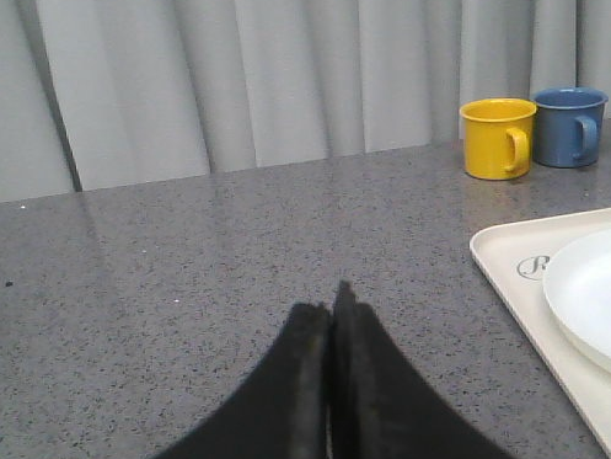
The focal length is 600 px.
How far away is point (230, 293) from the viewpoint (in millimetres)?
485

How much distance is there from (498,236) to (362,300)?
139 mm

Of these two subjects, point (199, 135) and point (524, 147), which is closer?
point (524, 147)

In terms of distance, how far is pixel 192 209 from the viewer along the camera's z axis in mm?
647

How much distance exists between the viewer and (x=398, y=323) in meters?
0.421

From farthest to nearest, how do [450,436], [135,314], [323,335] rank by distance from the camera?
1. [135,314]
2. [323,335]
3. [450,436]

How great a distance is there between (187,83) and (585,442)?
1.799 ft

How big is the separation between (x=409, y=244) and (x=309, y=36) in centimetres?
29.8

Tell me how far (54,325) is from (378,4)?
1.538 feet

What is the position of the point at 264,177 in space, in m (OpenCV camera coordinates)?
(-0.048, -0.061, 0.711)

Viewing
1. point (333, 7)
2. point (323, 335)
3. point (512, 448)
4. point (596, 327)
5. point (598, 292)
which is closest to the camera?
point (323, 335)

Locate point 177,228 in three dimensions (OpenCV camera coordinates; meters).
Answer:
(-0.127, -0.001, 0.610)

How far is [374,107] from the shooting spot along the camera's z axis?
0.724m

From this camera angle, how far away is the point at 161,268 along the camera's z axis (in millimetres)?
537

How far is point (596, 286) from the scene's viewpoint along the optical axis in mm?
424

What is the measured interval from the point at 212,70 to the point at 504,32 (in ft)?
1.139

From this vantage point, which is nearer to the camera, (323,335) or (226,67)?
(323,335)

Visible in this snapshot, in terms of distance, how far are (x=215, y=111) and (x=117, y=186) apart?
0.148m

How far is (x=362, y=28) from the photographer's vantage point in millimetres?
686

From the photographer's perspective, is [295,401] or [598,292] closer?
[295,401]

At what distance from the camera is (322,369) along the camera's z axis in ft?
0.308

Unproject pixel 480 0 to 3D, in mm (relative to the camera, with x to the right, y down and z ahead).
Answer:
(199, -261, 675)

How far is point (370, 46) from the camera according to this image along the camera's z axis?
691 mm
